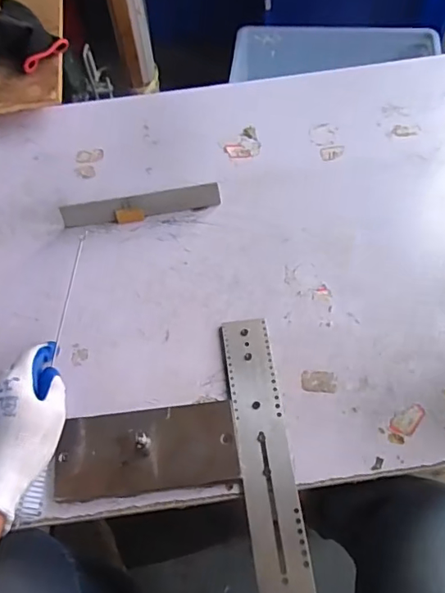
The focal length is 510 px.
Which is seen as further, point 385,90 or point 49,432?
point 385,90

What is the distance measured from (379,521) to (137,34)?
130.3 centimetres

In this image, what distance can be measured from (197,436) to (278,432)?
0.082 m

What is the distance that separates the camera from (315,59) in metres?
1.698

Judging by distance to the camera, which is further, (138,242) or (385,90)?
(385,90)

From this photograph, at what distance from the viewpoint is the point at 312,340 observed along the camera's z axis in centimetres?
56.5

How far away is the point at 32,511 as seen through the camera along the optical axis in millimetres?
477

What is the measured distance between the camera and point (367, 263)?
61.3 cm

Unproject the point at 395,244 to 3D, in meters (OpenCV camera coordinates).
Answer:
(0.209, -0.063, 0.628)

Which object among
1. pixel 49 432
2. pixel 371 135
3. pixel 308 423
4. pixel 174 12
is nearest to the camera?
pixel 49 432

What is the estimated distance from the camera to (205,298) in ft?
1.966

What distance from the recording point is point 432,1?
169.1cm

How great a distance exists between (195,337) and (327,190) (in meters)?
0.269

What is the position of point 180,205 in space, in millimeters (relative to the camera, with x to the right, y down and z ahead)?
(-54, -116, 662)

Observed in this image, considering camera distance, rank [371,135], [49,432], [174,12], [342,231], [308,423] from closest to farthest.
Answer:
[49,432], [308,423], [342,231], [371,135], [174,12]

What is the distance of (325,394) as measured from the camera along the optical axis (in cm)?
53.3

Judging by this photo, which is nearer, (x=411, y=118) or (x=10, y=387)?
(x=10, y=387)

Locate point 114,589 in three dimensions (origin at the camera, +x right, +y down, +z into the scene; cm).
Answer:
(-17.6, 47.6, 80.8)

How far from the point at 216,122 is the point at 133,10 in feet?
2.562

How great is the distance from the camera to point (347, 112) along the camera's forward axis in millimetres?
749

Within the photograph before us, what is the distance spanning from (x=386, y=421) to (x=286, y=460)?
111 mm

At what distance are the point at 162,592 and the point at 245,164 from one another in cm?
84.9

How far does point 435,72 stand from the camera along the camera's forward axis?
0.790 metres
